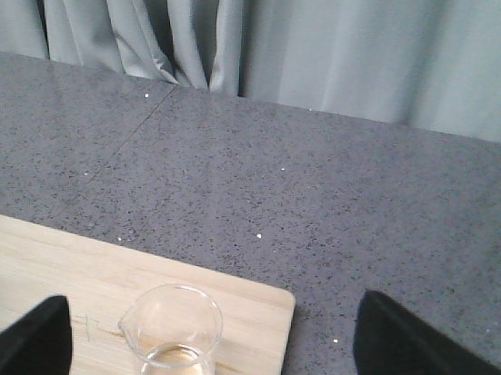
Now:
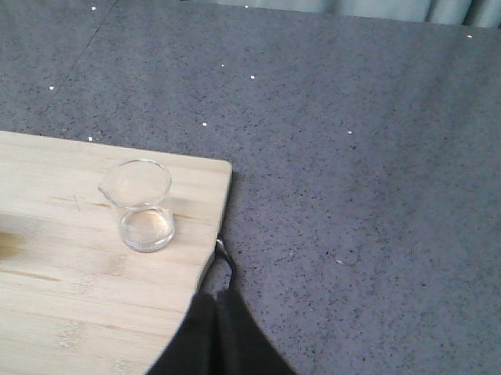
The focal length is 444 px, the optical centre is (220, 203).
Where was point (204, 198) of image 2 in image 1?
[256, 343]
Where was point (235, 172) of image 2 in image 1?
[296, 305]
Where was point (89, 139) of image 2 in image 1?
[118, 239]
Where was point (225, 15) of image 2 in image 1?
[287, 116]
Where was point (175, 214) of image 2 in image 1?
[216, 364]
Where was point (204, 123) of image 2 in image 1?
[258, 235]
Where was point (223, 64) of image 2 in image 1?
[283, 168]
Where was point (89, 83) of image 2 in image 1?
[129, 173]
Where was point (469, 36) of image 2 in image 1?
out of view
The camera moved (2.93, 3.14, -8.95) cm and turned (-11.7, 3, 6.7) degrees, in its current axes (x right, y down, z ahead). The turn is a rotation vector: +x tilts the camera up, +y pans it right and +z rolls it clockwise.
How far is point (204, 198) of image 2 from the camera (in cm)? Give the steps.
Same point in image 1: (256, 343)
Lens distortion: small
Corrected for the turn = (256, 343) rotated by (11.7, -3, -6.7) degrees = (242, 244)
Disparity in y = 244 − 198 = 46 px
Pixels from centre = 244 − 203 = 41 px
Depth = (focal length × move down − pixels from centre × move ahead) / disparity = (444 × 3.14 − 41 × (-8.95)) / 46 = (1394.16 − (-366.95)) / 46 = 1761.11 / 46 = 38.3 cm
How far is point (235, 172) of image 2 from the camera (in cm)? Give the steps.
Same point in image 1: (296, 305)
Lens distortion: small
Corrected for the turn = (296, 305) rotated by (11.7, -3, -6.7) degrees = (277, 204)
Disparity in x = 277 − 235 = 42 px
Pixels from centre = 277 − 220 = 57 px
Depth = (focal length × move right − pixels from centre × move ahead) / disparity = (444 × 2.93 − 57 × (-8.95)) / 42 = (1300.92 − (-510.15)) / 42 = 1811.07 / 42 = 43.1 cm
